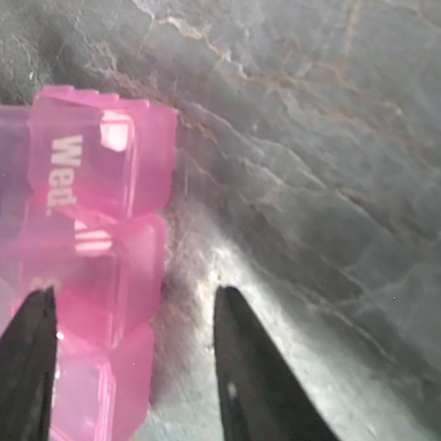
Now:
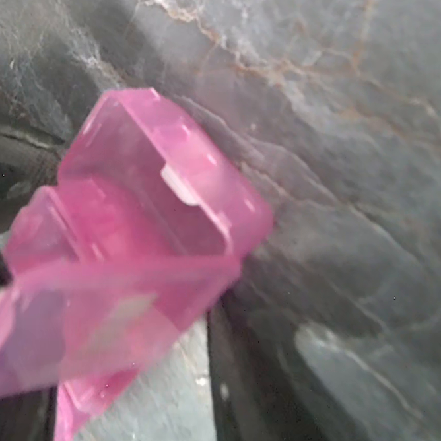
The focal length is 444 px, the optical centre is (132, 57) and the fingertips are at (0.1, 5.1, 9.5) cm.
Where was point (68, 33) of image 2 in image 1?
[86, 47]
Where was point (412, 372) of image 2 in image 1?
[387, 324]
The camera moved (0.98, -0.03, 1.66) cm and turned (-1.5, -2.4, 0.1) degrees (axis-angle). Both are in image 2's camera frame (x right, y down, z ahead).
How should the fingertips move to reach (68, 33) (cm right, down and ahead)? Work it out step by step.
Same point in image 1: (86, 47)
Lens distortion: small
With the camera's turn undone = (86, 47) rotated by (1.5, 2.4, -0.1) degrees = (105, 35)
Parallax in x = 105 - 68 = 37 px
Pixels from centre = 105 - 132 = -27 px
Depth = (focal length * move right - pixels from centre * move ahead) / parallax = (444 * 0.98 - (-27) * 1.66) / 37 = (435.12 - (-44.82)) / 37 = 479.94 / 37 = 13.0 cm
Right of the camera = (x - centre x) * depth / focal length = (68 - 132) * 13.0 / 444 = -1.9 cm
Down from the camera = (y - centre y) * depth / focal length = (33 - 57) * 13.0 / 444 = -0.7 cm
From the fingertips = (right, down, depth) - fingertips = (-1.9, -0.7, 13.0) - (0.1, 5.1, 9.5) = (-2.0, -5.8, 3.5) cm
Between the fingers? no
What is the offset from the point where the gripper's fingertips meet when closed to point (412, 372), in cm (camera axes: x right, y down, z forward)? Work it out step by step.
Same point in image 1: (387, 324)
Lens distortion: small
With the camera's turn undone = (387, 324) rotated by (1.5, 2.4, -0.1) degrees = (409, 314)
Parallax in y = 314 - 372 = -58 px
Pixels from centre = 314 - 57 = 257 px
Depth = (focal length * move down - pixels from centre * move ahead) / parallax = (444 * (-0.03) - 257 * 1.66) / (-58) = (-13.32 - 426.62) / (-58) = -439.94 / (-58) = 7.6 cm
Right of the camera: about 4.8 cm
Down from the camera: about 5.0 cm
From the fingertips = (right, down, depth) - fingertips = (4.8, 5.0, 7.6) - (0.1, 5.1, 9.5) = (4.7, -0.1, -1.9) cm
Between the fingers? maybe
